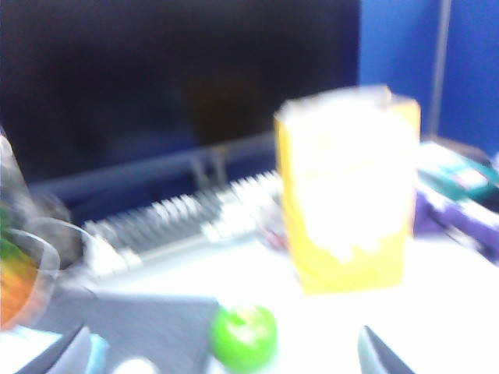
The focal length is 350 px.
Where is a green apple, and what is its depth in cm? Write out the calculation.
Position in the image: (243, 331)
Edges: (211, 342), (276, 337)
Apparent span = sqrt((276 - 211)^2 + (342 - 337)^2) = 65 px
Actual span: about 7.3 cm
Depth = focal length * actual span / apparent span = 350 * 7.3 / 65 = 39.3 cm
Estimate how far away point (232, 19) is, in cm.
55.9
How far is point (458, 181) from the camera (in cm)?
60.0
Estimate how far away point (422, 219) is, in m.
0.619
